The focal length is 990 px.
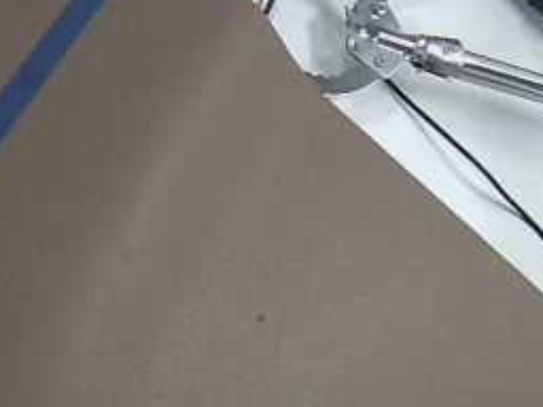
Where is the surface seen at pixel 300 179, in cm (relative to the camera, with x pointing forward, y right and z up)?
(41.7, 1.2, 1.0)

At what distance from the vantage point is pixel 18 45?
0.36 metres

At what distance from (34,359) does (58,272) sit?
0.106 feet

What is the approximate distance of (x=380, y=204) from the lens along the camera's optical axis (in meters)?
0.44

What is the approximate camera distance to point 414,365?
416mm

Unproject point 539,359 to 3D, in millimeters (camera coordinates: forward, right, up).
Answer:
(465, 127, -74)

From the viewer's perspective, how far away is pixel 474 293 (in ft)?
1.49

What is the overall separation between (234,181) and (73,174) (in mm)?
71

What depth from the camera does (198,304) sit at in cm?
36.1

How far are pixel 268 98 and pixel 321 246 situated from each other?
6.7 centimetres

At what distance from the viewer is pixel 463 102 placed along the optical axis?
0.69 meters

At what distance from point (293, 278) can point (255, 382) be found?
0.164ft

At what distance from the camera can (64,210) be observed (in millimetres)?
343

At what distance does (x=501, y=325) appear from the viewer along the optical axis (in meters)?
0.46

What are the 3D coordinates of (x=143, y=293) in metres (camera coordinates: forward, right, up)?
(0.349, -0.046, -0.032)

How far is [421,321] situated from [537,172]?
313 mm

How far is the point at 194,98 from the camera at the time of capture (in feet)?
1.30
